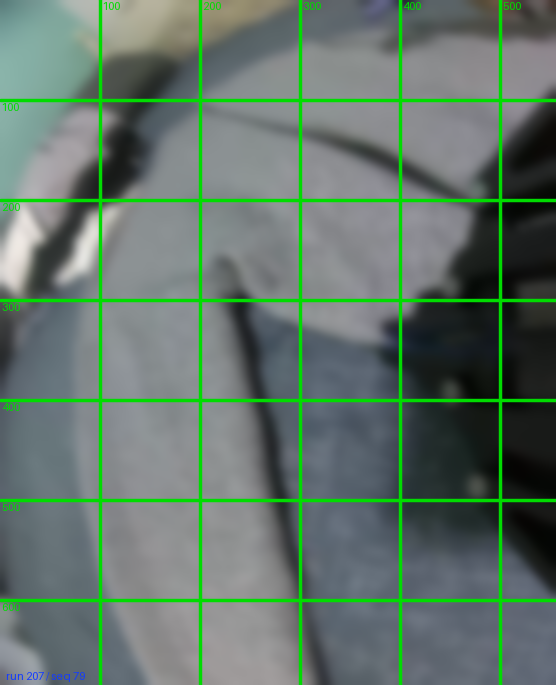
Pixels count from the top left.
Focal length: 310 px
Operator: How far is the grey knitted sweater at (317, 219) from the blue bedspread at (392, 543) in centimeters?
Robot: 15.9 cm
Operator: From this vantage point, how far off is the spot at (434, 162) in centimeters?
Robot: 13.0 cm
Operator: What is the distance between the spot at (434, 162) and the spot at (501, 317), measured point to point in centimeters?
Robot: 12.1 cm
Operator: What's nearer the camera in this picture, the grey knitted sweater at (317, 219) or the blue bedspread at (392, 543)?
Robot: The blue bedspread
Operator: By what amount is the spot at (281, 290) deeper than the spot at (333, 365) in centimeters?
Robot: 2.3 cm
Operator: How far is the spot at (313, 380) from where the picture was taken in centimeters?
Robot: 13.1 cm
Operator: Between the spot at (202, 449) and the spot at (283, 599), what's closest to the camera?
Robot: The spot at (283, 599)
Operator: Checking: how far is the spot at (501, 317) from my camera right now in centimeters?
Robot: 5.8 cm
